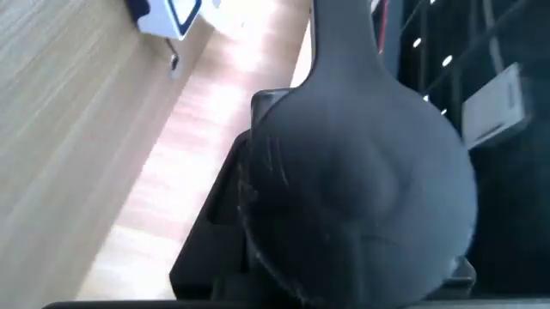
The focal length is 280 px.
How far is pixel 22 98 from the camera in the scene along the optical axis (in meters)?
0.264

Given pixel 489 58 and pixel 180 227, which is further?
pixel 180 227

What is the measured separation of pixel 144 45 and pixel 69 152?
0.202 meters

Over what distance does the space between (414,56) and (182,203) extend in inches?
23.33

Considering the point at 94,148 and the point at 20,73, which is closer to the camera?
the point at 20,73

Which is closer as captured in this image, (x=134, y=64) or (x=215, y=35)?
(x=134, y=64)

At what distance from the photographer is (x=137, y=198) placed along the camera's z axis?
53.6 centimetres

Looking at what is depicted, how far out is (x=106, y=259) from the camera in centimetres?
48.1

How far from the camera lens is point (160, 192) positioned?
21.54 inches

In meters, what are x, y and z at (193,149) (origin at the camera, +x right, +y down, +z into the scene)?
(-0.172, -0.008, 0.597)

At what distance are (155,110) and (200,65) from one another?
206 mm

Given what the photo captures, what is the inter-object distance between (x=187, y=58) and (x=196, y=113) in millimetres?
125

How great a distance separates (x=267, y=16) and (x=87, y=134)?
61.9cm

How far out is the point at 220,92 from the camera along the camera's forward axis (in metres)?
0.672

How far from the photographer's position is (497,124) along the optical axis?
0.372 meters

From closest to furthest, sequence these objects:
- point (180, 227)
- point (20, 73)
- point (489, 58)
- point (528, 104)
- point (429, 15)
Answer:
point (20, 73) → point (528, 104) → point (489, 58) → point (180, 227) → point (429, 15)

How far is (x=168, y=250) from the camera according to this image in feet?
1.646

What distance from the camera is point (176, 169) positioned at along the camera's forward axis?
0.572 m

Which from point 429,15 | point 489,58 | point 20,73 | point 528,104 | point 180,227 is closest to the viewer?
point 20,73

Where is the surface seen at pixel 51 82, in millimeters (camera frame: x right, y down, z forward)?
(-233, -74, 290)

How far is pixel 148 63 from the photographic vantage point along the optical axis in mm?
469

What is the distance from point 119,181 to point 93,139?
12.8cm

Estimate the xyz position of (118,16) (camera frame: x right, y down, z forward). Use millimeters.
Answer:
(-202, -177, 359)
